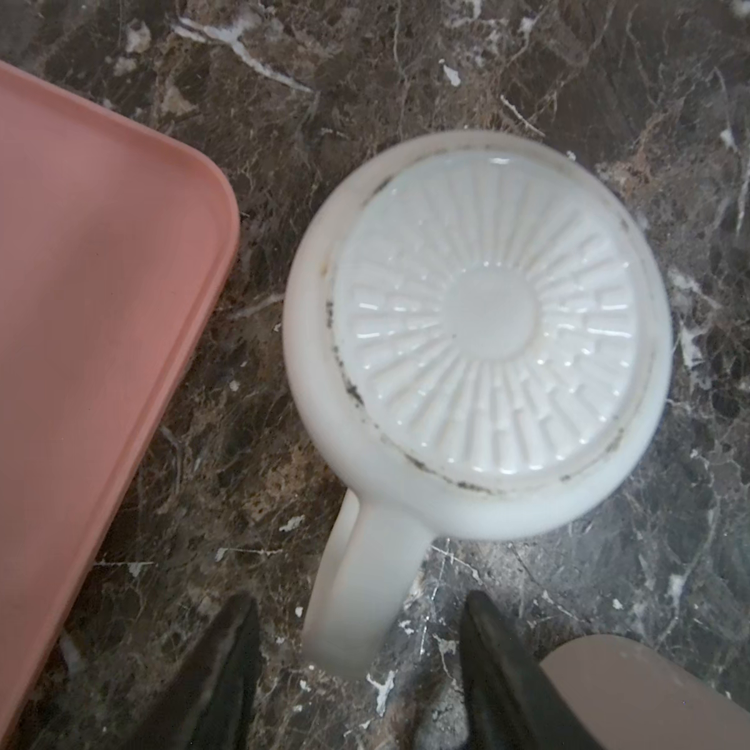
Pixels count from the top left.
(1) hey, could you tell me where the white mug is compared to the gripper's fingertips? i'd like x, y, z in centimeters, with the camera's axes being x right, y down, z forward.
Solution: (2.6, -6.1, -0.6)
